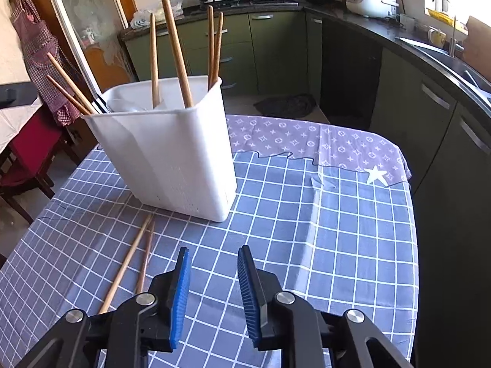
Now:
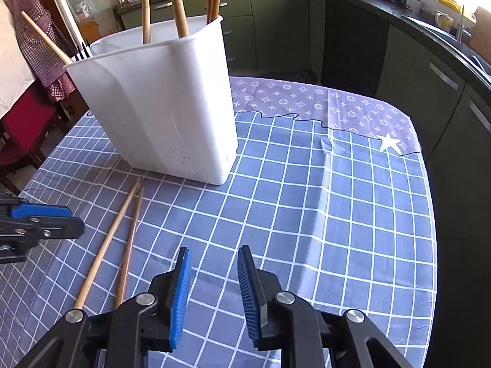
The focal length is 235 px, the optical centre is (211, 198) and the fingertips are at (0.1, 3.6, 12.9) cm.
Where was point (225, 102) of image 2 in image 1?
[224, 153]
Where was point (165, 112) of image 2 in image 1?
[173, 164]
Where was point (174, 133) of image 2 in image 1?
[181, 180]
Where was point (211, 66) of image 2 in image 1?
[212, 127]
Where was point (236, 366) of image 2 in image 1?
out of view
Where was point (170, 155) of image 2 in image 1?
[177, 196]
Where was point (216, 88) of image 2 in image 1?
[217, 144]
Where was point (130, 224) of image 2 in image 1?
[143, 256]
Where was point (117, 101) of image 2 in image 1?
[131, 151]
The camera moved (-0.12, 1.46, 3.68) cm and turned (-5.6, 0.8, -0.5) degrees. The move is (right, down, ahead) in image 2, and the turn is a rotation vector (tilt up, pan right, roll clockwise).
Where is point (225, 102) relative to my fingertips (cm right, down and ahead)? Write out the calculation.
Same point in image 1: (224, 153)
Lens distortion: too large to triangulate
Depth: about 18.4 cm
Right of the camera: about 1.2 cm
Down from the camera: about -8.0 cm
From the fingertips = (right, down, depth) - fingertips = (1.2, -8.0, 18.4) - (0.1, 3.6, 12.9) = (1.1, -11.6, 5.5) cm
Would the fingertips close on that exact spot? no
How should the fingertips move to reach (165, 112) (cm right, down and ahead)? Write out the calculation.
Same point in image 1: (173, 164)
Lens distortion: too large to triangulate
Depth: about 17.3 cm
Right of the camera: about -3.6 cm
Down from the camera: about -6.7 cm
From the fingertips = (right, down, depth) - fingertips = (-3.6, -6.7, 17.3) - (0.1, 3.6, 12.9) = (-3.7, -10.3, 4.4) cm
Would the fingertips close on that exact spot? no
